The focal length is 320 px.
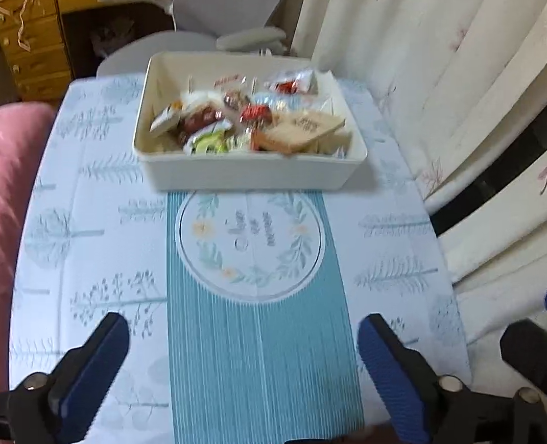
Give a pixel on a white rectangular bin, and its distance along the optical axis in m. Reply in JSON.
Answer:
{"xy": [250, 172], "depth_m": 0.410}

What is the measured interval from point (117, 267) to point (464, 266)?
50.5cm

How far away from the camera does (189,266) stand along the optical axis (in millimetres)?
388

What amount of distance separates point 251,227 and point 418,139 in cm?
34.5

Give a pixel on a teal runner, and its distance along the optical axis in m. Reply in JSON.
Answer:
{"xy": [257, 346], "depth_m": 0.358}

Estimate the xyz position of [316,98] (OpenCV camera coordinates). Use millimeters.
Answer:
(77, -214, 516)

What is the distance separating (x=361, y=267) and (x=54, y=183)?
0.483m

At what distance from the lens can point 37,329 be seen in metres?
0.298

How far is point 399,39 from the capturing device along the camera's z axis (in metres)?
0.529

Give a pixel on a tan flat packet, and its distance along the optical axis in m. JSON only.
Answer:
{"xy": [301, 129], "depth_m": 0.416}

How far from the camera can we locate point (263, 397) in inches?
12.93

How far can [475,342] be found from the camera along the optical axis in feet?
1.299

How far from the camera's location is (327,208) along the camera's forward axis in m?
0.478

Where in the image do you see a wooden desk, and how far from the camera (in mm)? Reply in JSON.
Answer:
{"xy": [37, 29], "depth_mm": 848}

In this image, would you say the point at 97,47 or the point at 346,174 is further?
the point at 97,47

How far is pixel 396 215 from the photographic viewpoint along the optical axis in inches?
19.82

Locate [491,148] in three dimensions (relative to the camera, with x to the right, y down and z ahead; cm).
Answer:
(31.8, -10.8, 36.9)

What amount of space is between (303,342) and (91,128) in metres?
0.480

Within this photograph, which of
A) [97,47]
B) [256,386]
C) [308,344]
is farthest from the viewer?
[97,47]

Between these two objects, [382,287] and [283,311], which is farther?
[382,287]

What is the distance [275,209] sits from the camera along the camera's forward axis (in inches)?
17.97
